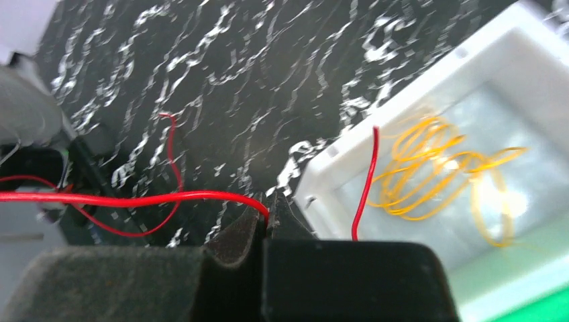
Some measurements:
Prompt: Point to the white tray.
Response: (429, 87)

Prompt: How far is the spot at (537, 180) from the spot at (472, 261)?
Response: 7.1 cm

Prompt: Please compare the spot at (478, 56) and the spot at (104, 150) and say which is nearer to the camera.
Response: the spot at (478, 56)

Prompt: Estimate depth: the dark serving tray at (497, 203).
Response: I can't spot any dark serving tray.

